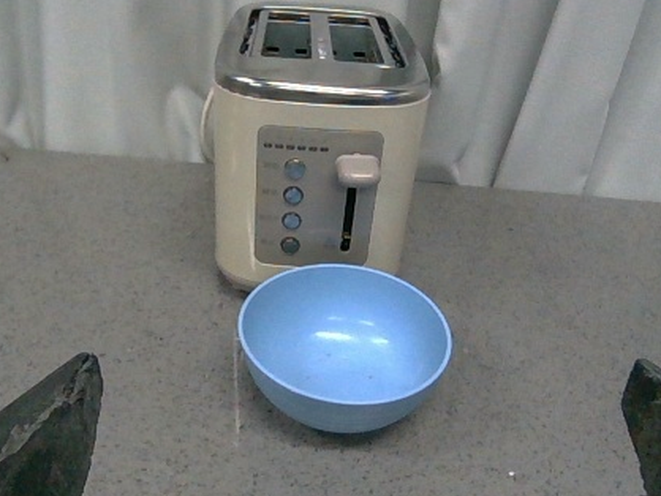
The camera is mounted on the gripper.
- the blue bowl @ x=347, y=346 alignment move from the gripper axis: right by 26 mm / down by 216 mm
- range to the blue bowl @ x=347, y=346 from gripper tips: 361 mm
